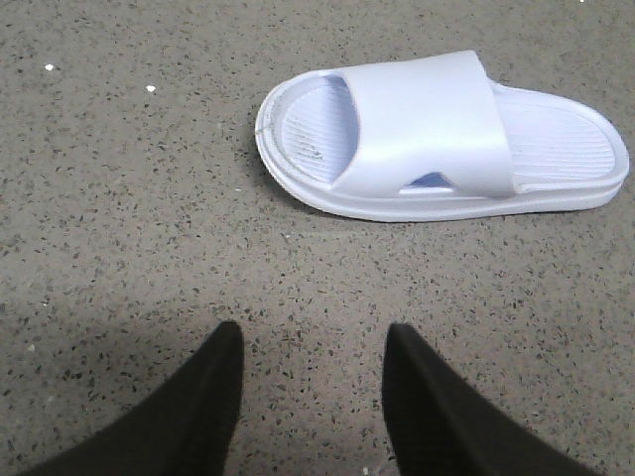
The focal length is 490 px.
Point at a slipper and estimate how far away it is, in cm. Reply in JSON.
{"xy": [418, 139], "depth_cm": 24.9}
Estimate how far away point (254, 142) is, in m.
0.282
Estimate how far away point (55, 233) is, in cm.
22.8
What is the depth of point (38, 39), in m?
0.276
